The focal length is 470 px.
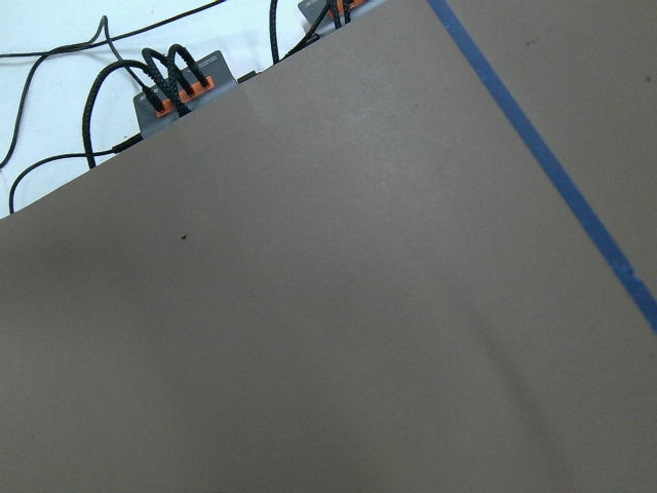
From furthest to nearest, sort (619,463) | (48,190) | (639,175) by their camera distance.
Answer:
(48,190) > (639,175) > (619,463)

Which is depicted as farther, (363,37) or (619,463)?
(363,37)

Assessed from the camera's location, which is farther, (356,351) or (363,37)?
(363,37)

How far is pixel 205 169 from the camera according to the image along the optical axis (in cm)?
31.3

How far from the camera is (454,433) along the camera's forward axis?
0.251 metres

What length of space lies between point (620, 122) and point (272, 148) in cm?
21.0

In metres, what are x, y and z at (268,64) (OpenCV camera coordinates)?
(-0.057, -0.167, 0.439)

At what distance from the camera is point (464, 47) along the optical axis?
0.999 ft

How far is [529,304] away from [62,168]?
42.5 centimetres

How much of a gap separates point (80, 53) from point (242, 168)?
0.304 m

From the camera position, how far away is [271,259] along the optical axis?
0.291m

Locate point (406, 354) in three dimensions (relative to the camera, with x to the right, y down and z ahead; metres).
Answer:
(0.042, 0.061, 0.265)

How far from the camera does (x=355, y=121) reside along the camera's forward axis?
305 millimetres

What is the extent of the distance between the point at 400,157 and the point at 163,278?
0.547 feet

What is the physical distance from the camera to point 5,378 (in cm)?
29.9

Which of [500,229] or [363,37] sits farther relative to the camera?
[363,37]

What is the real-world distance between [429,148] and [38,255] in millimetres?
265

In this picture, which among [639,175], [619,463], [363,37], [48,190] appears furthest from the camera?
[48,190]

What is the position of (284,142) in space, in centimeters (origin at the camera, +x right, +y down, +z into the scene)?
(-2.9, -6.7, 30.9)

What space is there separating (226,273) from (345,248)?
0.247 ft

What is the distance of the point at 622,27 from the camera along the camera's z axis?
29.1 cm

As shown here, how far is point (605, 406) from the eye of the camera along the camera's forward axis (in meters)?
0.243

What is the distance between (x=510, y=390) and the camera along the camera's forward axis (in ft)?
0.827
